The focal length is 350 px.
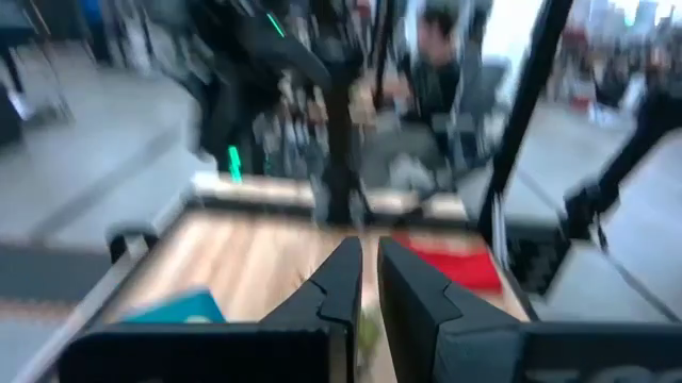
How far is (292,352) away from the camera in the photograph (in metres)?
0.035

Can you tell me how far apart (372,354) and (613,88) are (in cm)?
578.4

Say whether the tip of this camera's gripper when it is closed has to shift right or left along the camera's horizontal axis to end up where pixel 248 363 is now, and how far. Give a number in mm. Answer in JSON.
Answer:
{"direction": "left", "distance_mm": 20}

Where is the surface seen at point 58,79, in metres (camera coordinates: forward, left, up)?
(4.764, 3.980, 1.612)

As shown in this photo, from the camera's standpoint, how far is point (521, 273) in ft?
3.012

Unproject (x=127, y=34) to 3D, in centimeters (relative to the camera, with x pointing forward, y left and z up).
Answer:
(525.1, 332.0, 246.5)

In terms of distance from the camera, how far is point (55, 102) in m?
3.988

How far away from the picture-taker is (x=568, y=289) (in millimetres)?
2157

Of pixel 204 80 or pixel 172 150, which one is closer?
pixel 204 80

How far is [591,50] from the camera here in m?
4.661

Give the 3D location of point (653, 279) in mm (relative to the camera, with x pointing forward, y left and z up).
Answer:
(2353, -2139, -585)

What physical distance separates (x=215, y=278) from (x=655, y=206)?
4.339 meters

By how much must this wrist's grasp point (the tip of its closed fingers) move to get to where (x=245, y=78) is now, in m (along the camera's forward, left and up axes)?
(0.254, 0.113, 0.142)

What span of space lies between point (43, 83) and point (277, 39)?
580.1 cm

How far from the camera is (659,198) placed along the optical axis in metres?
3.579

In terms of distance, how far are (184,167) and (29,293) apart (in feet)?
5.187

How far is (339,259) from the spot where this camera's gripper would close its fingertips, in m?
0.025

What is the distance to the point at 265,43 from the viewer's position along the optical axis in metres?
0.343

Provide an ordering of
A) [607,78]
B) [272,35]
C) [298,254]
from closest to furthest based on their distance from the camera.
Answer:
[272,35] < [298,254] < [607,78]

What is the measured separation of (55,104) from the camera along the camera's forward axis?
3913 millimetres

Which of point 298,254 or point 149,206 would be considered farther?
point 149,206

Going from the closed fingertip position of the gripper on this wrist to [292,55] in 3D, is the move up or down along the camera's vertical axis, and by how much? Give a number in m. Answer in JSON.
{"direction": "up", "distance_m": 0.159}

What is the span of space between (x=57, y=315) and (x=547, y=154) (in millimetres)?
4651

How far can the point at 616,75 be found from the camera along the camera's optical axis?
460.7 centimetres

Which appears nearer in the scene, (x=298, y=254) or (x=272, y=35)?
(x=272, y=35)

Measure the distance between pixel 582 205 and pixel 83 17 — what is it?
6.421 meters

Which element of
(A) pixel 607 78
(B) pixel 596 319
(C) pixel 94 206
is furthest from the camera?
(A) pixel 607 78
